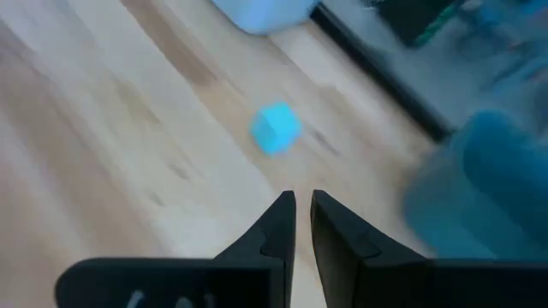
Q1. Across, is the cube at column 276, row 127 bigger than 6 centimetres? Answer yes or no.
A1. No.

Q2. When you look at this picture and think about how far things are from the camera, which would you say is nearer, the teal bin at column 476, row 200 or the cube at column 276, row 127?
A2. The cube is in front.

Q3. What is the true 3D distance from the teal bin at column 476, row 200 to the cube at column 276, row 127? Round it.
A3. About 25 centimetres.

